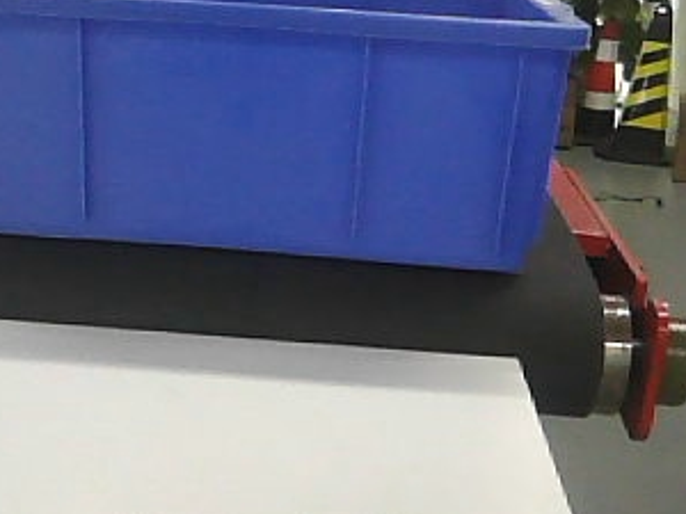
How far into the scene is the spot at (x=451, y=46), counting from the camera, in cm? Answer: 74.7 centimeters
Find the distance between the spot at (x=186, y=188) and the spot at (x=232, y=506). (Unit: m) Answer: 0.289 meters
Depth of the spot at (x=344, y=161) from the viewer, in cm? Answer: 77.9 centimeters
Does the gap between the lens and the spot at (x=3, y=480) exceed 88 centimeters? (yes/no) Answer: No
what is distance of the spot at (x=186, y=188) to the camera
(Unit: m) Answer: 0.790 meters
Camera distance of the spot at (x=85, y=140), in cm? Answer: 78.1 centimeters
